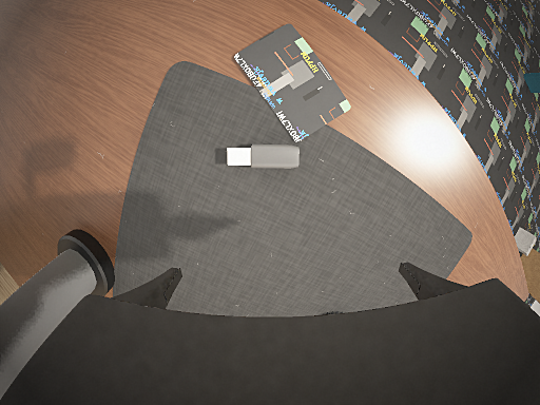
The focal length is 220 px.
Estimate the distance from the camera to the card at (292, 81). Round it.

That's 15 centimetres.

Estimate the distance from the camera to the spot at (196, 104). Round it.

That's 16 centimetres.

Estimate the distance from the camera to the spot at (440, 78). Round it.

That's 77 centimetres.

Estimate the distance from the camera to the plug at (265, 156). Round it.

That's 16 centimetres.

Estimate the distance from the camera to the spot at (137, 271). Round it.

That's 21 centimetres.

Estimate the distance from the camera to the spot at (210, 79). Round it.

That's 15 centimetres.

Estimate depth: the spot at (19, 167). Round it.

17 centimetres from the camera.

Camera distance of the spot at (437, 248)? Round it.

It's roughly 20 centimetres from the lens.

